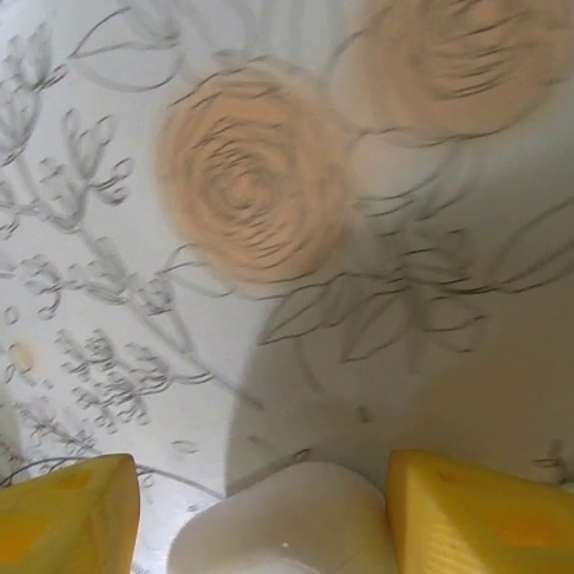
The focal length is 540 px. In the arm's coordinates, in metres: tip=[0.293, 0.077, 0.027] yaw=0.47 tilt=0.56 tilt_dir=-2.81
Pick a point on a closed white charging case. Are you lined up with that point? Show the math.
Closed white charging case: at (287, 549)
Spot straight below the gripper: (309, 421)
Offset right in the picture ~ 0.006 m, after correcting for the viewing angle (in raw pixels, the point is left of the landing spot)
Offset up in the picture ~ -0.010 m
Picture right, in the arm's axes = (cos(yaw), sin(yaw)) = (cos(0.47), sin(0.47)) = (0.892, 0.453)
Picture up, in the arm's axes = (-sin(yaw), cos(yaw)) = (-0.453, 0.892)
Move = offset right * picture right + offset up * picture up = 0.006 * (0.892, 0.453) + (-0.010) * (-0.453, 0.892) = (0.010, -0.006) m
Target = tip + move = (0.293, 0.077) + (0.010, -0.006) = (0.303, 0.071) m
Length of the move = sqrt(0.010**2 + (-0.006)**2) = 0.012 m
Lined up (within 0.02 m)? 0.012 < 0.02, so yes
